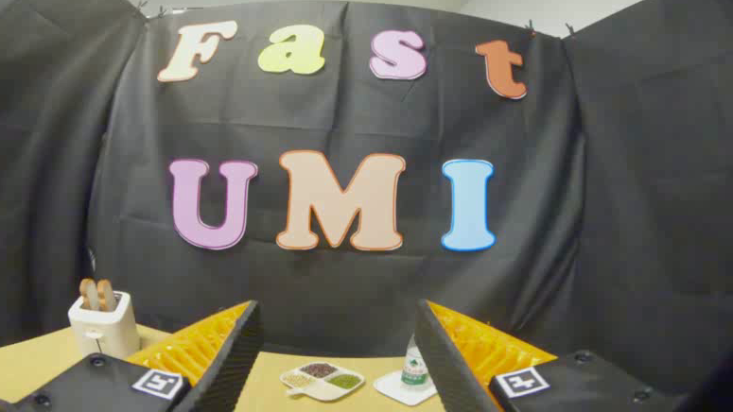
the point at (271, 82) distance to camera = 40 inches.
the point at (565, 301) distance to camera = 33 inches.
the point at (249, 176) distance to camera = 37 inches.
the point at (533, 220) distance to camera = 34 inches.
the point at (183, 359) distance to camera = 3 inches.
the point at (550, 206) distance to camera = 34 inches.
